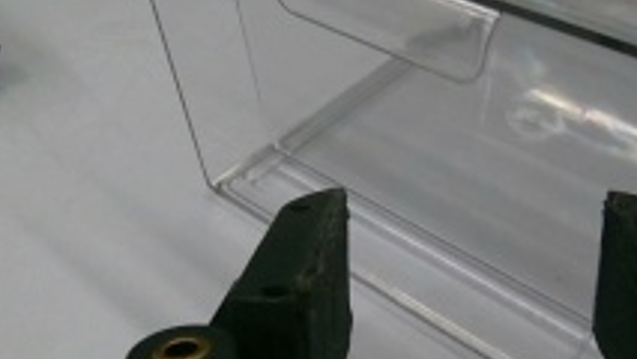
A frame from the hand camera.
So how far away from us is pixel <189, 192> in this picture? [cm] 25.3cm
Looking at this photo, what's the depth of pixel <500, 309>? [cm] 19.8cm
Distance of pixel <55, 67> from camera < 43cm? yes
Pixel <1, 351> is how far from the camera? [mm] 209mm
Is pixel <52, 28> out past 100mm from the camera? yes
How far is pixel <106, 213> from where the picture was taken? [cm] 24.8cm
